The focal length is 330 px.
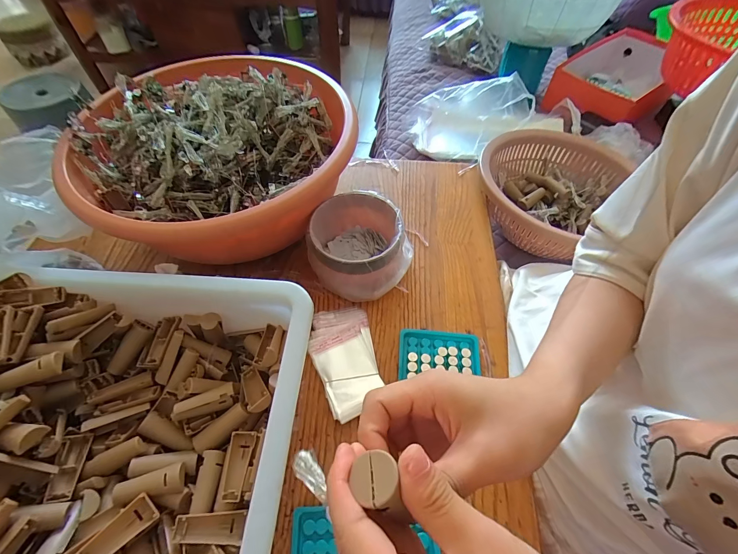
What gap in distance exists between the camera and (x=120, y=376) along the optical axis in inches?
12.60

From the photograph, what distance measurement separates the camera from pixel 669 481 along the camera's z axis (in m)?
0.180

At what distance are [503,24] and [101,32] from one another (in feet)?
5.530

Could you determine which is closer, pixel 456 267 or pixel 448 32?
pixel 456 267

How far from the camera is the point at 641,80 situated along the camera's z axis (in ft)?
2.617

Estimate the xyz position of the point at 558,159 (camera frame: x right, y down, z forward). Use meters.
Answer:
(0.361, -0.224, 0.630)

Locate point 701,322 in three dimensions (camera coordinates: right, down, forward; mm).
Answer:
(199, 27, 198)

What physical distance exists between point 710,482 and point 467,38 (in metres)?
1.039

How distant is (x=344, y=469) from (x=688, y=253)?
24.5cm

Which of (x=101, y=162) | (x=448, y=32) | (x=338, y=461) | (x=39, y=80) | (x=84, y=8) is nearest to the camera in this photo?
(x=338, y=461)

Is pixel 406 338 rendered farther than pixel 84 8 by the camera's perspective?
No

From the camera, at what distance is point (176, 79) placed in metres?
0.482

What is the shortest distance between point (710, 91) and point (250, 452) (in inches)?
16.53

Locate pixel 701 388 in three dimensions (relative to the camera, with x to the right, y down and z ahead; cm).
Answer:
(20.5, 6.9, 20.4)

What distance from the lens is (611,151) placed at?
60.2 cm

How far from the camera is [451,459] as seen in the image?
165 millimetres

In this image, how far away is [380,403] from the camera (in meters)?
0.177

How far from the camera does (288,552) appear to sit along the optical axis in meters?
0.300

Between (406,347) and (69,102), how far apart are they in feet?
5.198

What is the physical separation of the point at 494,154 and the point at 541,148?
0.376ft

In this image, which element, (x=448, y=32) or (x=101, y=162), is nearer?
(x=101, y=162)

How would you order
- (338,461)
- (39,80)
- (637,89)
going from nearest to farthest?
1. (338,461)
2. (637,89)
3. (39,80)

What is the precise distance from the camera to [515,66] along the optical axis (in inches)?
30.13
